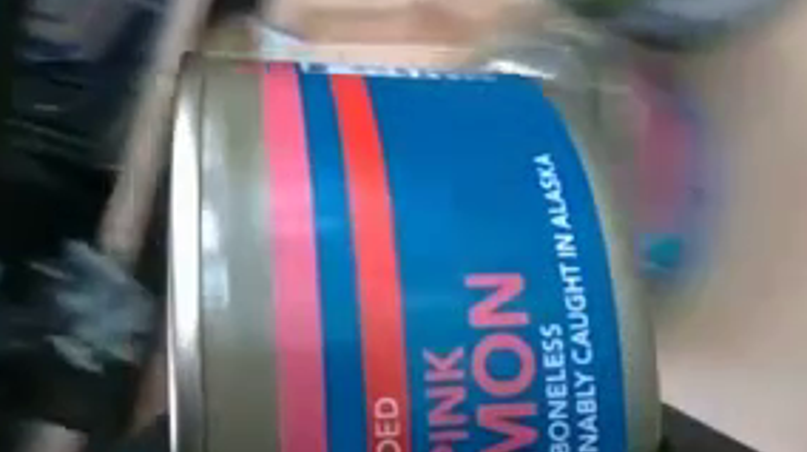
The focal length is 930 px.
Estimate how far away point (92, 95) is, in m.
3.45
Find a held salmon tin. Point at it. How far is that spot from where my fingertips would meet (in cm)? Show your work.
Where the fingertips would meet: at (420, 427), depth ≈ 10.9 cm
Held salmon tin: at (416, 396), depth ≈ 7.9 cm
Forward = object depth − fingertip depth = 7.9 − 10.9 = -3.0 cm
Right of the fingertips ≈ -0.3 cm
Down from the fingertips ≈ -0.8 cm
Total distance = √(forward² + right² + down²) = √((-3.0)² + (-0.3)² + (-0.8)²) = 3.1 cm
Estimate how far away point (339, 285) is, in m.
0.08
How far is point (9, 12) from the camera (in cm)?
85.1
